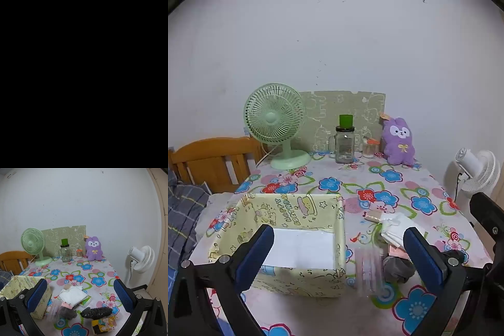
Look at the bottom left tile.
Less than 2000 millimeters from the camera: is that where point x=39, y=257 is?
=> yes
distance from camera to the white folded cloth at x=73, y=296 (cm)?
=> around 24.1 centimeters
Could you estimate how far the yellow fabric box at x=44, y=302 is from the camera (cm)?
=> around 23.3 centimeters
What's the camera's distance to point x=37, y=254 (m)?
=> around 0.770 meters
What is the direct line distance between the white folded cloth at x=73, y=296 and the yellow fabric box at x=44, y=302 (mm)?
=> around 122 millimeters
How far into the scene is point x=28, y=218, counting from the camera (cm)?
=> around 63.4 centimeters
